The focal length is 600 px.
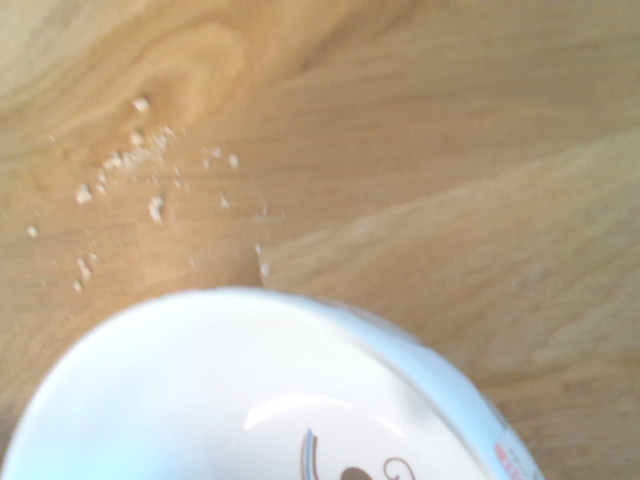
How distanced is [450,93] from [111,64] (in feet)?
0.437

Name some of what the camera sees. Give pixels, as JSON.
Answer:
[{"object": "bowl", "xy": [249, 400]}]

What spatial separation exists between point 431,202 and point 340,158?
1.27 inches

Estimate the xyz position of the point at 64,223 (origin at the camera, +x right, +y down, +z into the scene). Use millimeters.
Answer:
(-101, -4, 240)

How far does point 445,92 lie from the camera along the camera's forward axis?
0.563 ft

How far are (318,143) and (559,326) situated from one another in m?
0.087

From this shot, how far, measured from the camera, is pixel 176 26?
218 mm

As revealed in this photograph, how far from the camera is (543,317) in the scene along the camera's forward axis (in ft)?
0.519

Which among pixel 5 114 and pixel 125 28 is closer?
pixel 125 28

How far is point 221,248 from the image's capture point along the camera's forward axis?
0.205m

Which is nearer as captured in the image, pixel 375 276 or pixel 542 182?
pixel 542 182

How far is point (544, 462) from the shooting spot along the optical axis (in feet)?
0.514

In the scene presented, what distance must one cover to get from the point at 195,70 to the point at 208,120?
0.062ft

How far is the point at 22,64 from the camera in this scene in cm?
25.6

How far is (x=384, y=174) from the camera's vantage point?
7.06 inches

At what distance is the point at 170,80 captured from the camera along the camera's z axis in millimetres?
218

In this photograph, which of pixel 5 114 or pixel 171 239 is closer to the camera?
pixel 171 239

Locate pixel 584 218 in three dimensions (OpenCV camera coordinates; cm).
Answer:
(6.7, -0.4, 15.5)
